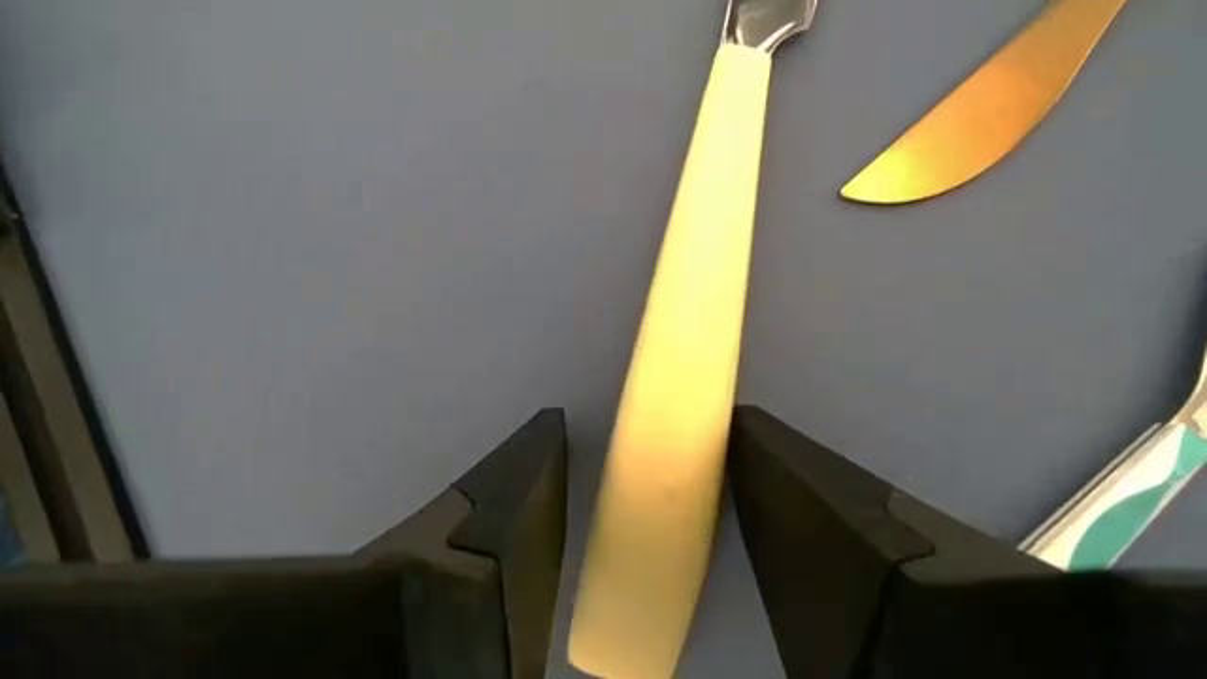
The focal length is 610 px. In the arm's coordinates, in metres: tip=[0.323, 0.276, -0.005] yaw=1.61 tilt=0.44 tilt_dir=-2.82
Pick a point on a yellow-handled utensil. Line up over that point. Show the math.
Yellow-handled utensil: at (679, 380)
Going straight down, the gripper lands at: (661, 443)
Offset right in the picture ≈ 0.003 m
Offset up in the picture ≈ 0.012 m
Picture right, in the arm's axes = (cos(yaw), sin(yaw)) = (cos(1.61), sin(1.61)) = (-0.039, 0.999)
Picture up, in the arm's axes = (-sin(yaw), cos(yaw)) = (-0.999, -0.039)
Move = offset right · picture right + offset up · picture up = 0.003 · (-0.039, 0.999) + 0.012 · (-0.999, -0.039) = (-0.012, 0.003) m
Target = tip + move = (0.323, 0.276) + (-0.012, 0.003) = (0.311, 0.279) m
Distance to move = √((-0.012)² + 0.003²) = 0.012 m
Already lined up (within 0.02 m)? 0.012 < 0.02, so yes
